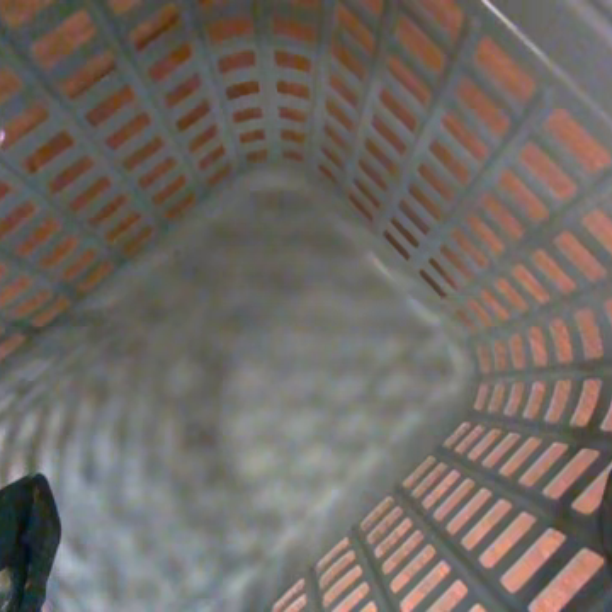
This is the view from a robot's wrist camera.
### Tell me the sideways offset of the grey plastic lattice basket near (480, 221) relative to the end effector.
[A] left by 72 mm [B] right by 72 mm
B

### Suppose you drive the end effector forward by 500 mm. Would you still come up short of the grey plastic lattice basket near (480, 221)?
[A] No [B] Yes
A

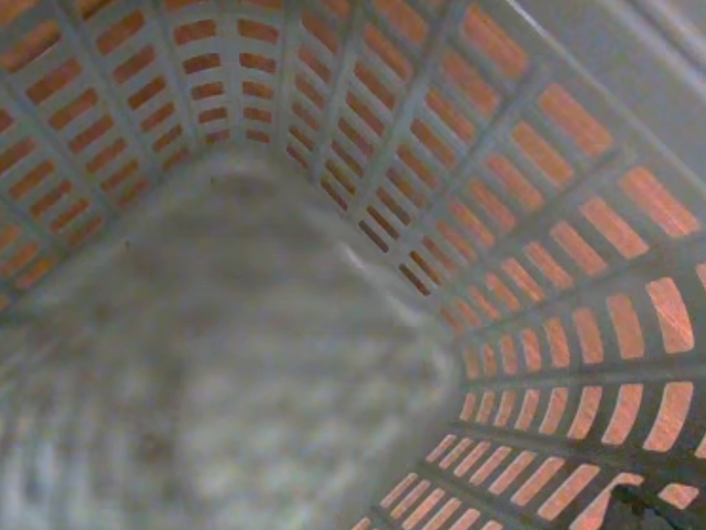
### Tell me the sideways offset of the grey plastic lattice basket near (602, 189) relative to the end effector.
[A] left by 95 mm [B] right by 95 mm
B

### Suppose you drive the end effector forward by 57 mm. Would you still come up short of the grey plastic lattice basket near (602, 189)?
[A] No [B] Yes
B

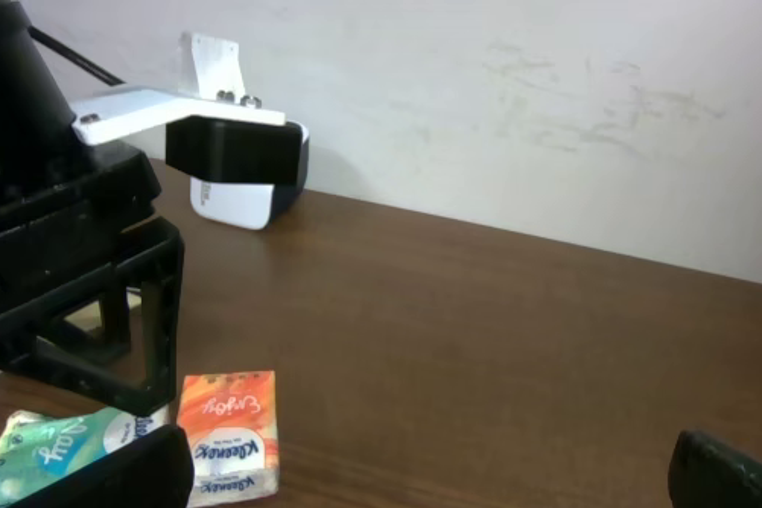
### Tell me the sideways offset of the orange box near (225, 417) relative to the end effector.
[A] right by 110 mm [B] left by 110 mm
B

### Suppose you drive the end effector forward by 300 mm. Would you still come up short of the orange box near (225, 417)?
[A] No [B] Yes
A

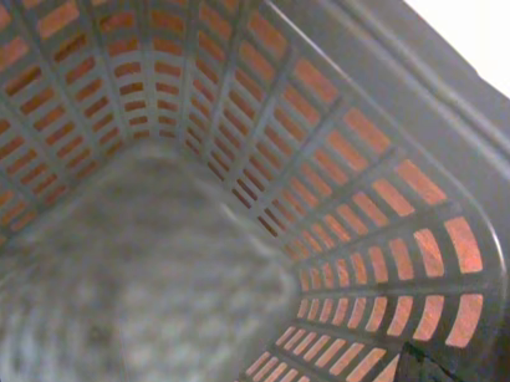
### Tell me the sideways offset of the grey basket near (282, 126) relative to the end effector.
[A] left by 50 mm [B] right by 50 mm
B

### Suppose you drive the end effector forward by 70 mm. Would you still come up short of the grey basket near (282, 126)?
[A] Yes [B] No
A

